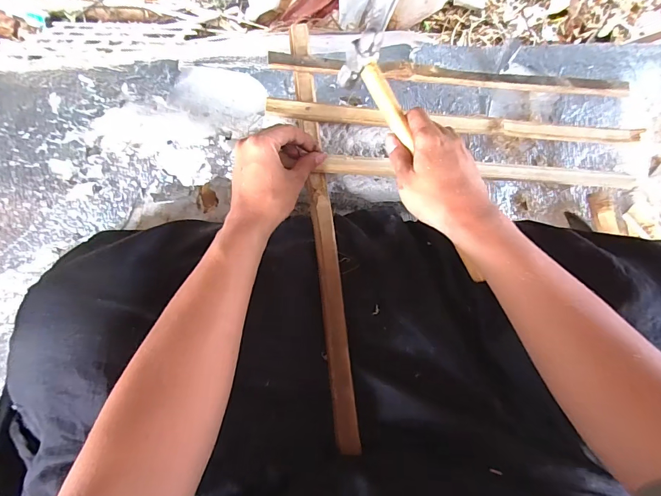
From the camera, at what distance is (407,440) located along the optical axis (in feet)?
1.192

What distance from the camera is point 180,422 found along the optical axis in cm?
26.1

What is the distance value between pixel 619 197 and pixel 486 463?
0.452 meters

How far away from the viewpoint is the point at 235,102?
558 mm

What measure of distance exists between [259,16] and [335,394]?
3.914ft

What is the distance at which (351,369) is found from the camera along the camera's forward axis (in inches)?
15.68

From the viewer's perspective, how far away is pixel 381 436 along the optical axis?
371 millimetres

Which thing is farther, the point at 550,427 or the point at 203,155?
the point at 203,155

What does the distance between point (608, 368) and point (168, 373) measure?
0.315 metres

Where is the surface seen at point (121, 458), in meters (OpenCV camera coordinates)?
(-0.132, 0.133, 0.233)

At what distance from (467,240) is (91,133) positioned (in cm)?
52.6

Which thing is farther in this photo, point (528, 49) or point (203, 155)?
point (528, 49)

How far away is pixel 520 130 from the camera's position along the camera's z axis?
48.6 centimetres

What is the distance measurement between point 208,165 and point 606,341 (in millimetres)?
503

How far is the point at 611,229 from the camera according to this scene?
0.527 m

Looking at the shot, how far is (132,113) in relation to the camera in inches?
20.65

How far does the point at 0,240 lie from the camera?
1.635 ft

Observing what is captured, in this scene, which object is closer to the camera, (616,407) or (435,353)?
(616,407)

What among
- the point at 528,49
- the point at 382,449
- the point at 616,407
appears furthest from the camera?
the point at 528,49

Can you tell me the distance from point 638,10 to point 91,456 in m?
1.658

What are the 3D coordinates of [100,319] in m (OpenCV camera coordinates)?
(-0.192, 0.059, 0.309)

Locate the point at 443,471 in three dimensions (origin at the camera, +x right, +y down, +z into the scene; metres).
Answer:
(0.105, 0.208, 0.345)

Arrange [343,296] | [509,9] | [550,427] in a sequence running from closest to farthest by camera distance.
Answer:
[550,427] < [343,296] < [509,9]
